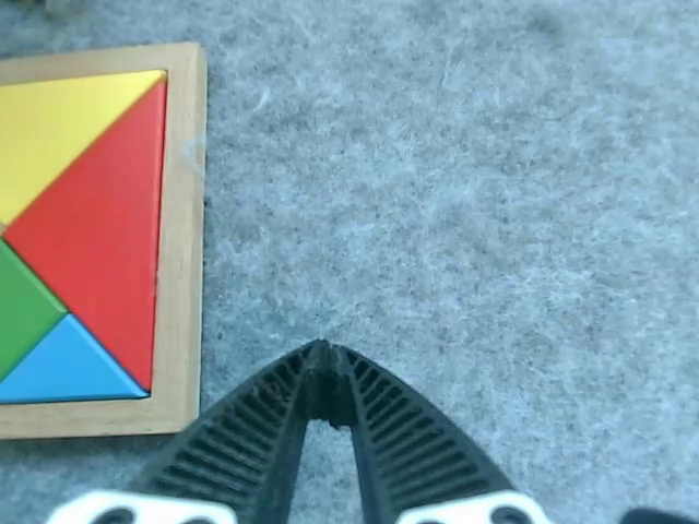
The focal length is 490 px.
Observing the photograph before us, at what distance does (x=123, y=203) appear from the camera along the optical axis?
143 millimetres

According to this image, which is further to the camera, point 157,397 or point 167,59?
point 167,59

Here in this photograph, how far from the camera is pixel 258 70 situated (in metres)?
0.16

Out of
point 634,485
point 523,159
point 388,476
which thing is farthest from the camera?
point 523,159

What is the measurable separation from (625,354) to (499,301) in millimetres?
35

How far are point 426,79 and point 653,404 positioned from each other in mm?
113

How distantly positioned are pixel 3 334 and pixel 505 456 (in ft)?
0.46

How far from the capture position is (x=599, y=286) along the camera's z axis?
13.7 cm

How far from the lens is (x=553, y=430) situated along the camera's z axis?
130 mm

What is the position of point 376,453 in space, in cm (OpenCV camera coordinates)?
(0.3, 3.4, 8.8)

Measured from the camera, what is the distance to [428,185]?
14.7 centimetres

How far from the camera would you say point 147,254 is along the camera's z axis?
0.14m

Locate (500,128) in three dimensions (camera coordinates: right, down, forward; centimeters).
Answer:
(4.2, -4.1, 15.0)

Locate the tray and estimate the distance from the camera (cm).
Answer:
(180, 273), 13.7 cm

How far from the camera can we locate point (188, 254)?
0.453 feet

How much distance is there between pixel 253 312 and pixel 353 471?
2.02 inches

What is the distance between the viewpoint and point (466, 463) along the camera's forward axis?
0.282 ft

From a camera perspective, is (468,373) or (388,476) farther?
(468,373)
